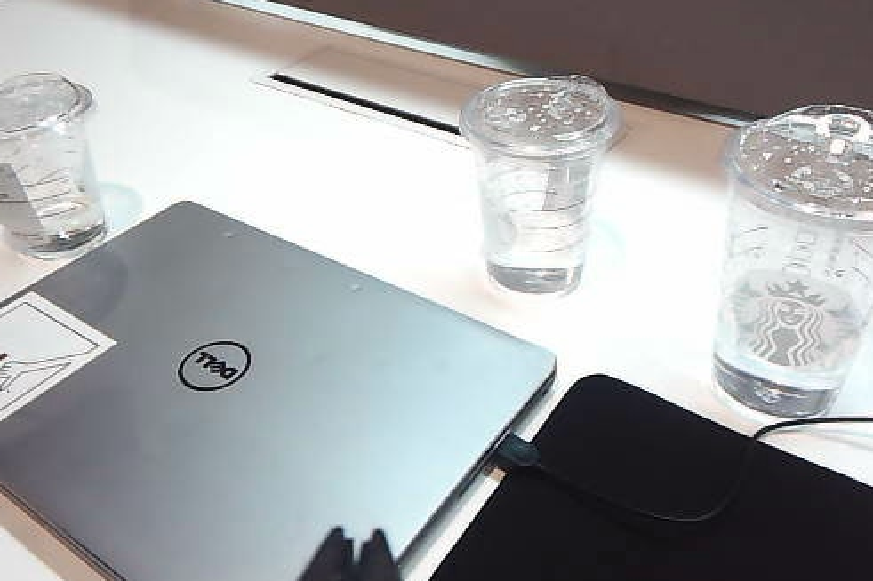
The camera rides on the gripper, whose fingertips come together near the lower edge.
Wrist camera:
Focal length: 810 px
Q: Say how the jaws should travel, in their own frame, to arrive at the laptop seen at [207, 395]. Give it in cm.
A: left 12.3 centimeters, down 21.9 centimeters and forward 27.3 centimeters
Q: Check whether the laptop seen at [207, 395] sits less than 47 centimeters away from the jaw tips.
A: yes
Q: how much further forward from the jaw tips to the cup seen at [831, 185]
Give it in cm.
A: around 26.8 centimeters
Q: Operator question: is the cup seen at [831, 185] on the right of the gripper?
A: yes
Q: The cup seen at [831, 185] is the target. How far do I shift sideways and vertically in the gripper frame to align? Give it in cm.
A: right 18.1 centimeters and down 8.4 centimeters
